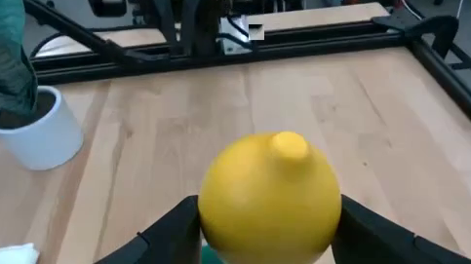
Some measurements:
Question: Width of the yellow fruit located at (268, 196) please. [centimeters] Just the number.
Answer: 4.1

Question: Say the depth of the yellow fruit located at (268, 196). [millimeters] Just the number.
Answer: 81

